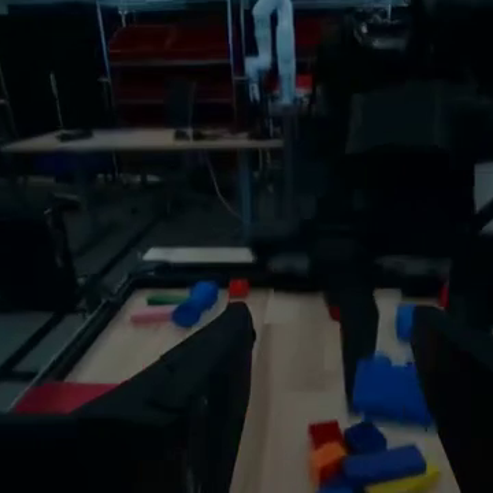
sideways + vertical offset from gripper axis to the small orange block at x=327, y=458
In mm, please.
The gripper should go 17 millimetres to the right and 274 millimetres down.

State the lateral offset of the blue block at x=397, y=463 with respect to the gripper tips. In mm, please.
82 millimetres to the right, roughly.

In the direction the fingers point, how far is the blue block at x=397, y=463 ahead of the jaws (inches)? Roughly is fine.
9 inches forward.

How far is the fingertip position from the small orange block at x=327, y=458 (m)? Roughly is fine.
The gap is 0.36 metres.

